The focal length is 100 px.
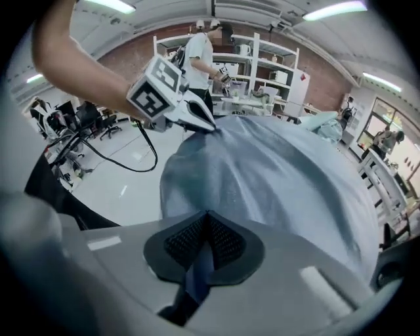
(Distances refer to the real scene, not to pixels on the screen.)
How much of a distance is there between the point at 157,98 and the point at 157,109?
20 millimetres

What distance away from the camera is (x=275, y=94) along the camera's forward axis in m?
1.451

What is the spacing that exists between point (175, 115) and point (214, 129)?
0.120 meters

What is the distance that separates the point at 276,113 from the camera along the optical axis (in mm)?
1784

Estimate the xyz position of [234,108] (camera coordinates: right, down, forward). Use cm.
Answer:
(57.3, -129.8, 209.3)

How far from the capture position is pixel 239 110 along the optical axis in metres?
2.102

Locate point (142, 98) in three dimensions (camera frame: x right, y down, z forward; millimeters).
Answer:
(-107, -105, 123)

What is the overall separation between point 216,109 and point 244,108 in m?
0.629

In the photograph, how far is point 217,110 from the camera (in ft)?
6.924

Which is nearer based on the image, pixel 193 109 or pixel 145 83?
pixel 145 83

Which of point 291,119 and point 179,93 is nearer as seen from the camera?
point 179,93

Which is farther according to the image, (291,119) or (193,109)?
(291,119)

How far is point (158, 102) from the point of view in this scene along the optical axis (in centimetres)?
13.2

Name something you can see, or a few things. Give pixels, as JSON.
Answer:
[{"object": "cloth", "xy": [282, 177]}]

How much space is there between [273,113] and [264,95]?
0.449m

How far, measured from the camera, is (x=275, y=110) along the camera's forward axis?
6.416ft

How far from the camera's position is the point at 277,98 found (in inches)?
70.58

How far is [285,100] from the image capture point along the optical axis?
179.4cm
